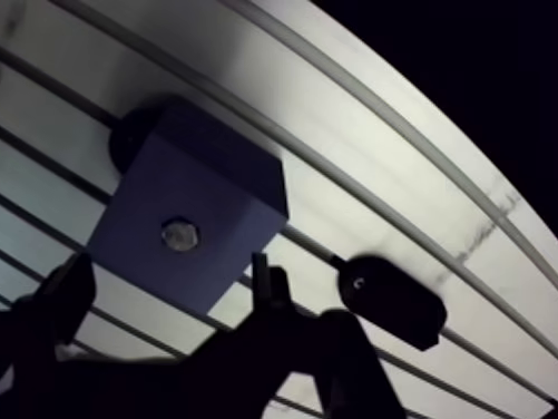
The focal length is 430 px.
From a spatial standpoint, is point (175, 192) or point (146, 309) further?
point (146, 309)

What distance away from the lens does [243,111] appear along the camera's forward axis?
249 mm

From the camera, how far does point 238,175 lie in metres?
0.202

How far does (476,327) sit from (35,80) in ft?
1.280

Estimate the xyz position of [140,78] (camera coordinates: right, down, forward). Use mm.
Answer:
(-79, -77, 231)

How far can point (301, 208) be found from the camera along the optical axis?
276 millimetres

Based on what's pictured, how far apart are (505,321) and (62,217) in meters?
0.375

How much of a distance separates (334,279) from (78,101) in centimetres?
21.3

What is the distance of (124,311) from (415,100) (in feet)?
0.855

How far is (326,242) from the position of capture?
288 mm

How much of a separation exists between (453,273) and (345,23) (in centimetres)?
20.0

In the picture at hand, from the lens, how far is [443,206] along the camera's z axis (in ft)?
0.915

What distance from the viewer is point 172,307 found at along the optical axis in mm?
314

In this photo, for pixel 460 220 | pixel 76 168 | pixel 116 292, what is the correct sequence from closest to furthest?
pixel 76 168 → pixel 460 220 → pixel 116 292

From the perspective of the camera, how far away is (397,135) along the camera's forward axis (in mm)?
254

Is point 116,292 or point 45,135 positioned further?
point 116,292

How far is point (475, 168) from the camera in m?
0.266

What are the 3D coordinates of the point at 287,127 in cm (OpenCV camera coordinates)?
(0.5, -4.8, 24.9)

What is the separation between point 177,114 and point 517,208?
0.244 m

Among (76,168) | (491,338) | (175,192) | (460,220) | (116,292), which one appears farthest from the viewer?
(491,338)

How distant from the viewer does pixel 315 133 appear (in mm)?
251

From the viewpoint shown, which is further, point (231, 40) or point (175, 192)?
point (231, 40)

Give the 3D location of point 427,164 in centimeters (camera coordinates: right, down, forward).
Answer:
(9.6, -2.9, 26.4)
